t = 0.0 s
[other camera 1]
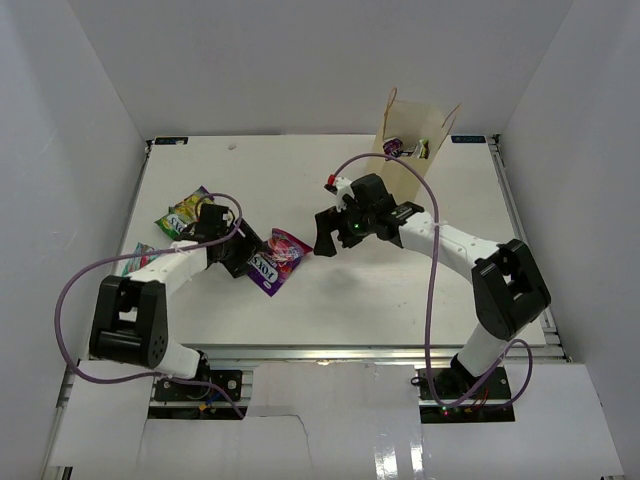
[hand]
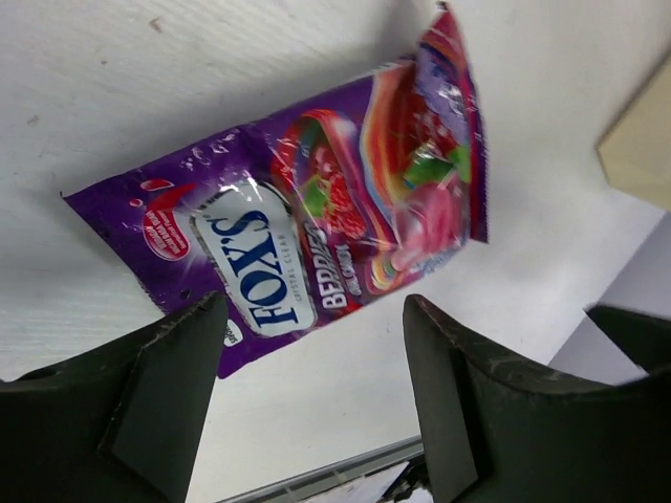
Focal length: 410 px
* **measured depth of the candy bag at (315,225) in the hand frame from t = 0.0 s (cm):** 15.2
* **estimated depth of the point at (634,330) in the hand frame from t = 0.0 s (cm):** 25.1
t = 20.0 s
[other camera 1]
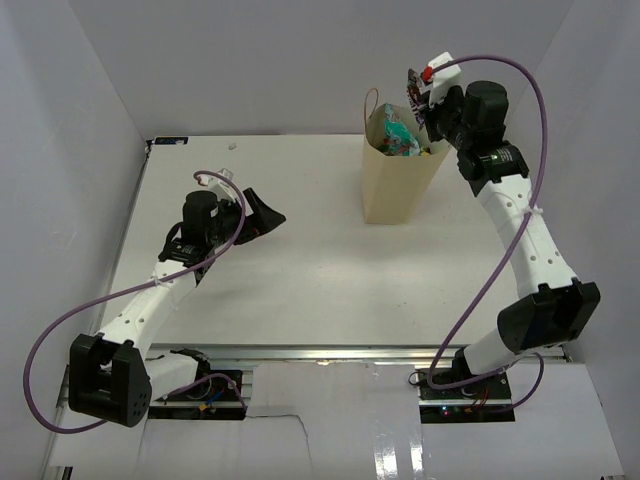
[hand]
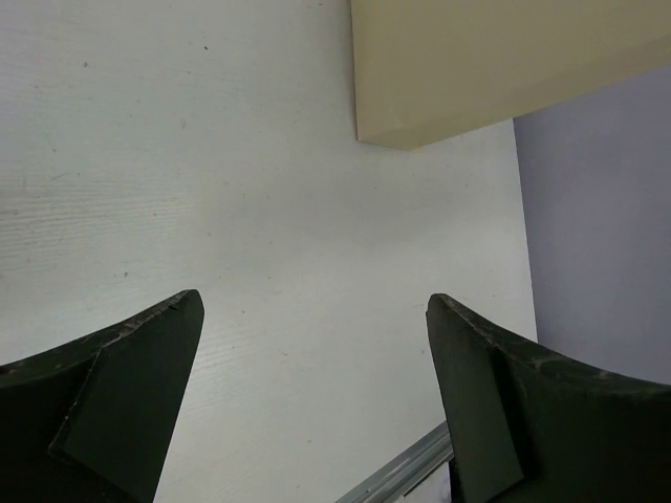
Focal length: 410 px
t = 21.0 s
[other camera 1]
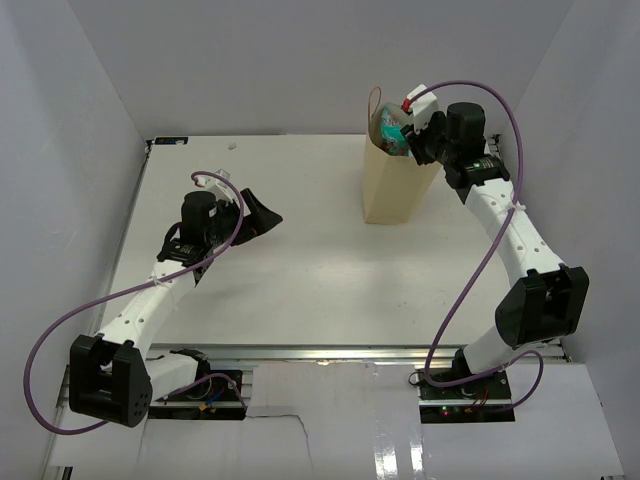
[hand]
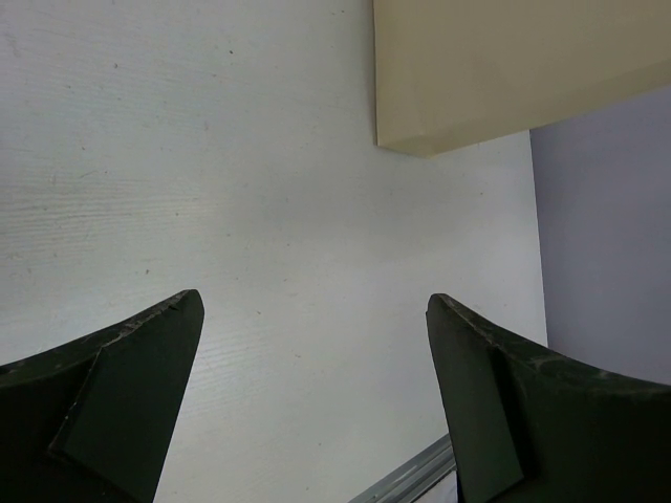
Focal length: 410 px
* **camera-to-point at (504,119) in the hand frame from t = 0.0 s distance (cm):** 24.4
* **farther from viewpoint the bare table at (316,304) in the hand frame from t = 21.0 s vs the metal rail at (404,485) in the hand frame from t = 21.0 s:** metal rail
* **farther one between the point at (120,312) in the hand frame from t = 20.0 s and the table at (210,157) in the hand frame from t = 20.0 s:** table at (210,157) in the hand frame from t = 20.0 s
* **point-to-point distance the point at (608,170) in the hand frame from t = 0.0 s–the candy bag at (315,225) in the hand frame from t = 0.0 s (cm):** 33.7
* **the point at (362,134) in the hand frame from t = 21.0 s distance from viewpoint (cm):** 42.7
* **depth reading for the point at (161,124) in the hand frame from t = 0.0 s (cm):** 13.3
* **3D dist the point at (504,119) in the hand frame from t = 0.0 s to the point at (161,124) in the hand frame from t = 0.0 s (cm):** 19.8
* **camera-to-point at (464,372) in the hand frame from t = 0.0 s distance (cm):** 8.2
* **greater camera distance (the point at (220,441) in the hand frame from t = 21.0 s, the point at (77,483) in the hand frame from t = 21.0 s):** point at (220,441) in the hand frame from t = 21.0 s
